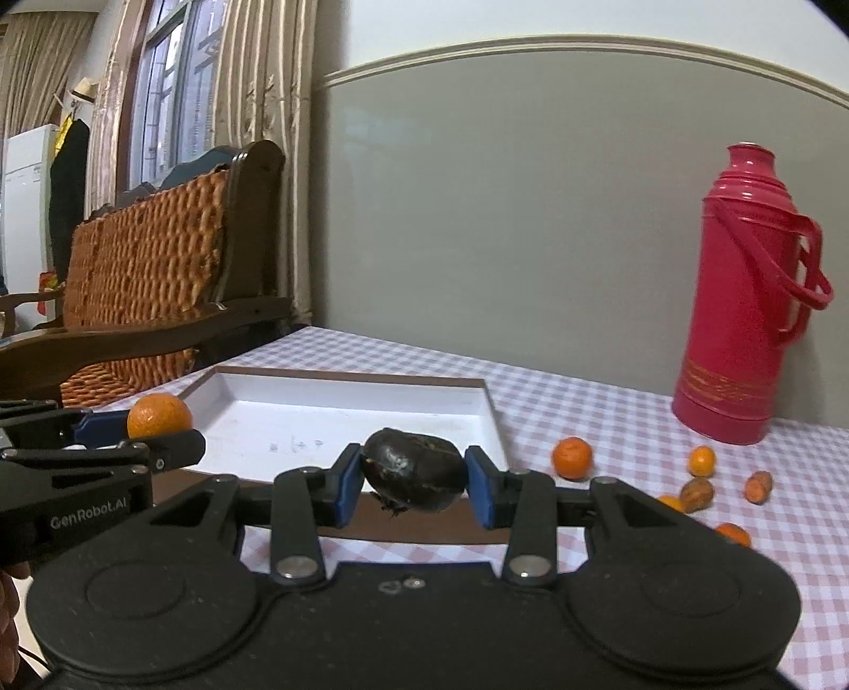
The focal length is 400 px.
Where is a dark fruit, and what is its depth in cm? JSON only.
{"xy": [414, 470], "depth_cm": 12.2}
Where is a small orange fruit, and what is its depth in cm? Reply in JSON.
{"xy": [703, 458], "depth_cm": 30.8}
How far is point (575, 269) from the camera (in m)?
0.57
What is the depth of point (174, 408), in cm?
18.6
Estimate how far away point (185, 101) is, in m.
1.17
